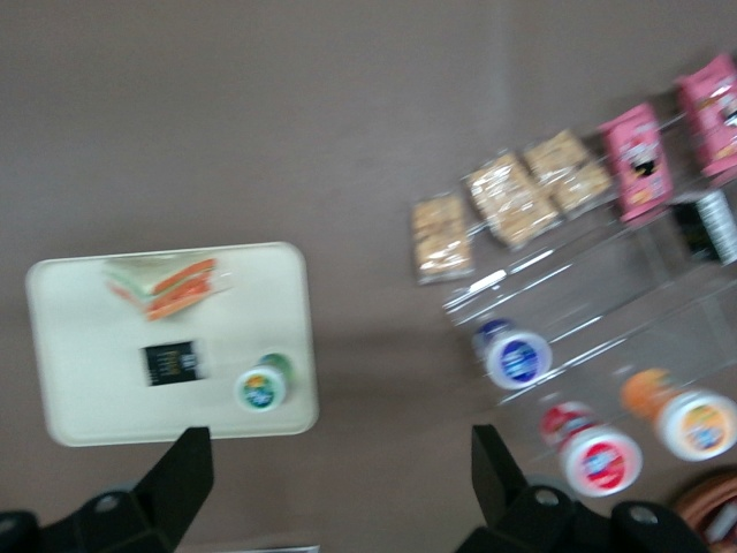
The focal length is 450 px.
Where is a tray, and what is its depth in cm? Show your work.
Position in the image: (69, 346)
Opposite edges: (37, 357), (311, 336)
Size in the image = √((311 − 37)² + (357 − 336)²) = 275 px
Actual size ≈ 39.4 cm
Distance = focal length × actual size / size in the image = 450 × 39.4 / 275 = 64.5 cm
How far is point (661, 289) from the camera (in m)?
0.587
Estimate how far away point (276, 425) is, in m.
0.620
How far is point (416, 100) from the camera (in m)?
0.576
